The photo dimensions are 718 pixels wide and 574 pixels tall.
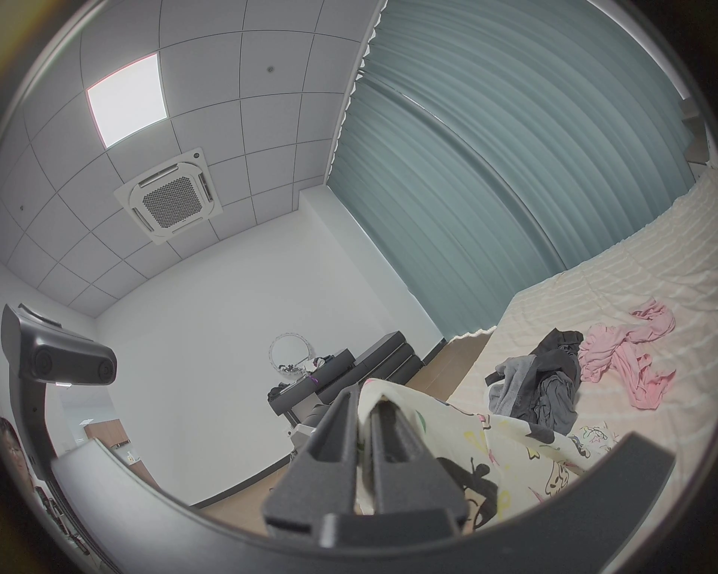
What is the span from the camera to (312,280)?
8.397 ft

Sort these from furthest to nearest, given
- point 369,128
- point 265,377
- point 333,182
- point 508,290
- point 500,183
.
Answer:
1. point 333,182
2. point 265,377
3. point 369,128
4. point 508,290
5. point 500,183

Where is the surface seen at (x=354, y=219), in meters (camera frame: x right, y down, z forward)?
(-0.059, -0.974, 2.682)

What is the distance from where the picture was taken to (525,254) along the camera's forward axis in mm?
1166

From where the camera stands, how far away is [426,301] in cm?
233.8

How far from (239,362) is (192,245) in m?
1.66

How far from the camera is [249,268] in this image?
2.38 metres

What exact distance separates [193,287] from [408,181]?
2867 mm

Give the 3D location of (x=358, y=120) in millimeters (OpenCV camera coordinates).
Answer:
(-9, -1838, 1720)

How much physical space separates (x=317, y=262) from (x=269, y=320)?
40.36 inches

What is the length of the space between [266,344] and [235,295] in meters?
0.74

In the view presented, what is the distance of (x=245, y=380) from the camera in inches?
74.40

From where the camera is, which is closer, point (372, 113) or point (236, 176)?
point (372, 113)

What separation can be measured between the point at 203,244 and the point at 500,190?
10.941 feet

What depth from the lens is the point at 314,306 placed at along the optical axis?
2.44m

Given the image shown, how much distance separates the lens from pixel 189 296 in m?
2.01

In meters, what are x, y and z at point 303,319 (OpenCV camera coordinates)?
(-0.684, 0.403, 2.342)

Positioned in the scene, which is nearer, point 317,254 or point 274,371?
point 274,371

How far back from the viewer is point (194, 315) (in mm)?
1957

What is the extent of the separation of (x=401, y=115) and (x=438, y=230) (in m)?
1.13

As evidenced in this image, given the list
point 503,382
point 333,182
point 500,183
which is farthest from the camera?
point 333,182

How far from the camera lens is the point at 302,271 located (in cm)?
256.6

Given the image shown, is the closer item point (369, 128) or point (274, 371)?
point (369, 128)
